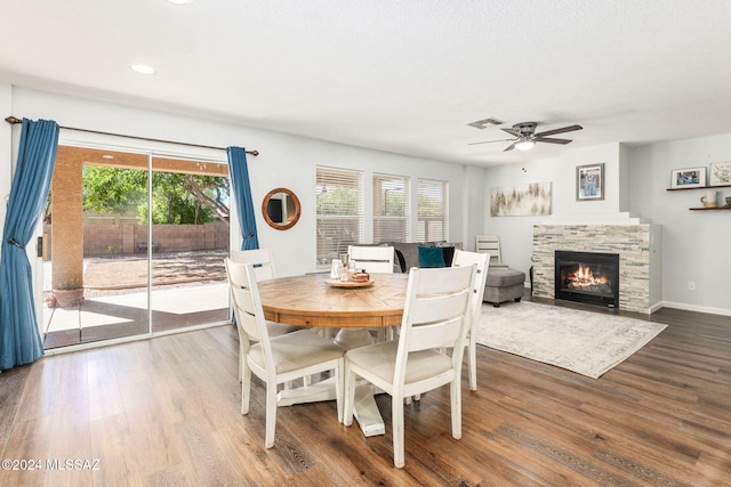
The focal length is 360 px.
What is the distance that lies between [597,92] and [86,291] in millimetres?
5576

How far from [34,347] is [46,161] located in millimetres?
1663

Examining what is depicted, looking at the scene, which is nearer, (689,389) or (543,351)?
(689,389)

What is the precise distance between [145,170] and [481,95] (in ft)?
11.9

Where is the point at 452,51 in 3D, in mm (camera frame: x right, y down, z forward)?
(616, -1353, 2549)

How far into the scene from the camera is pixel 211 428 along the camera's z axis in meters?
2.16

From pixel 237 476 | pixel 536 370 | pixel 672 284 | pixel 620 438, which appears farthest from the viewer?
pixel 672 284

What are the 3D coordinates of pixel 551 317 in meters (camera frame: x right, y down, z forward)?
(2.42, 0.97, 4.71)

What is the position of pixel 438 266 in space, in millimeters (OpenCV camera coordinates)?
(1129, 356, 5629)

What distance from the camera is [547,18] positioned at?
2135mm

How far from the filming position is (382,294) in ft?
7.55

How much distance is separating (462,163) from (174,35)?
5731 mm

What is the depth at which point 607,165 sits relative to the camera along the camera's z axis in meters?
5.45

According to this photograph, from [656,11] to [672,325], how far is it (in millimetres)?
3876

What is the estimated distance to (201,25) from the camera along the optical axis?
2.23 m

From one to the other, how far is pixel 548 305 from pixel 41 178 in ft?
20.6

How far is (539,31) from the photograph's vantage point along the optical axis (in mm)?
2271

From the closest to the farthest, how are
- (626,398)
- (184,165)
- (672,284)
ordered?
(626,398), (184,165), (672,284)

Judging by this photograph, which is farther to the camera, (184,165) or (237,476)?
(184,165)

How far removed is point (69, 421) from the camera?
223 cm

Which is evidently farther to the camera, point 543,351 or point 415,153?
point 415,153

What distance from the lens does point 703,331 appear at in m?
4.14

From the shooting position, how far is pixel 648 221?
5375mm
